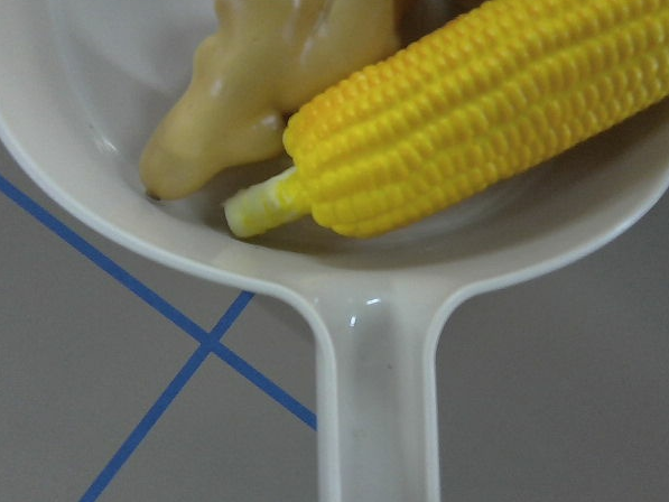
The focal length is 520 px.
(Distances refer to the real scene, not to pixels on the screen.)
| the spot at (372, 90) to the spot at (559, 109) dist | 5.0 centimeters. |
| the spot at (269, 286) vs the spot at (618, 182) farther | The spot at (618, 182). |
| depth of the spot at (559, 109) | 13.9 centimeters. |
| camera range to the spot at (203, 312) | 42.3 centimeters. |
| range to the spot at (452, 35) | 14.2 centimeters. |
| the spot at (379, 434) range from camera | 13.0 centimeters. |
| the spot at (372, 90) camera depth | 14.6 centimeters. |
